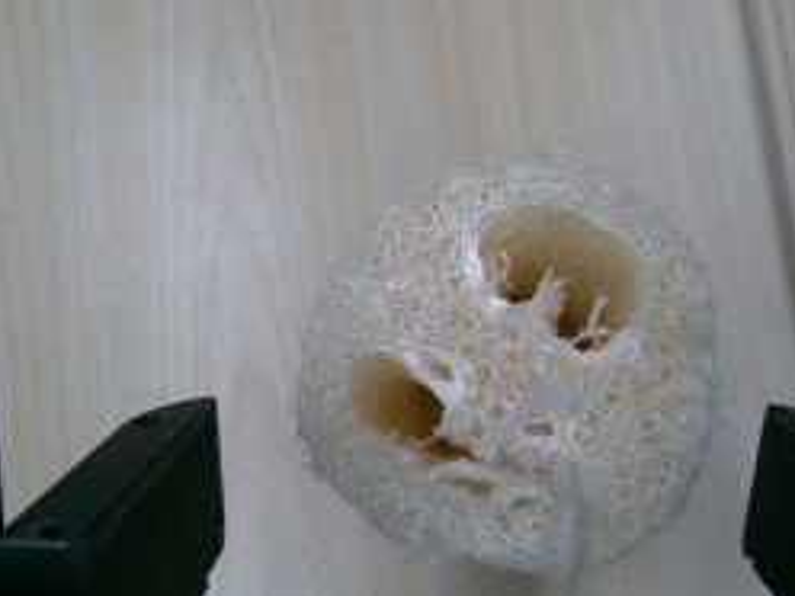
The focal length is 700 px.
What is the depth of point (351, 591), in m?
0.175
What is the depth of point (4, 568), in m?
0.063
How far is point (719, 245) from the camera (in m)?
0.175
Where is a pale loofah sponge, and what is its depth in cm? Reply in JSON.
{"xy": [504, 398], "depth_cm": 9.7}
